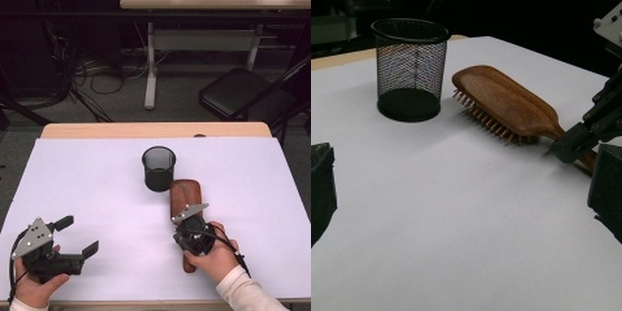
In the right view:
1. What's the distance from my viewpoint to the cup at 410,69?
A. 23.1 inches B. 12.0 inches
B
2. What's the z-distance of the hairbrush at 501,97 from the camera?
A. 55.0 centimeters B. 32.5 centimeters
B
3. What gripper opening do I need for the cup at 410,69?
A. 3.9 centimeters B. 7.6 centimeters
B
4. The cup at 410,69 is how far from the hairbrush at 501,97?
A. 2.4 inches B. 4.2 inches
B
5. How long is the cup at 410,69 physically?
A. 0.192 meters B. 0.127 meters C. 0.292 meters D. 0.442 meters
B
